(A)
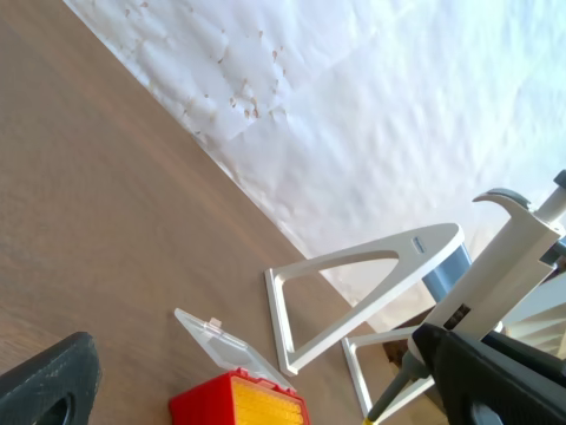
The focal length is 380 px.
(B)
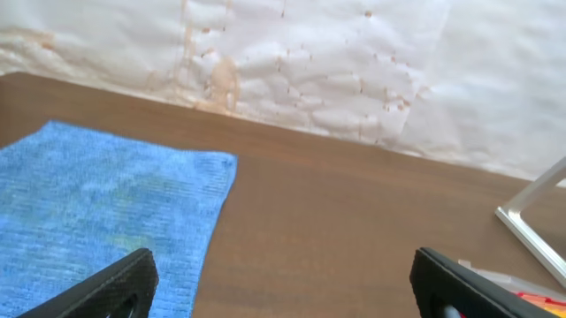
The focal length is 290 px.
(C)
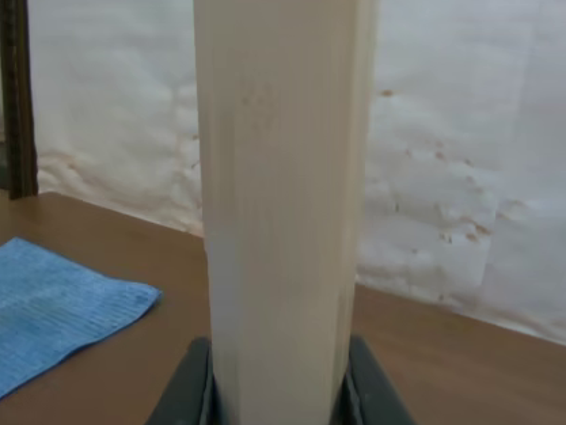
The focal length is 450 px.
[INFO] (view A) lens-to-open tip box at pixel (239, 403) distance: 27.2 centimeters
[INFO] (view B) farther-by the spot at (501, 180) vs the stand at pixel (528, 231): 18.0 centimeters
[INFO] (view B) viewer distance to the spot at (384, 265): 33.6 centimeters
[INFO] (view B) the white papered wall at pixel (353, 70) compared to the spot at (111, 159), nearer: the spot at (111, 159)
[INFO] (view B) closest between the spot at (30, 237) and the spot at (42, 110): the spot at (30, 237)
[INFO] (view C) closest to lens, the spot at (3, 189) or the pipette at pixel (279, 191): the pipette at pixel (279, 191)
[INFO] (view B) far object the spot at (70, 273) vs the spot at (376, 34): the spot at (376, 34)
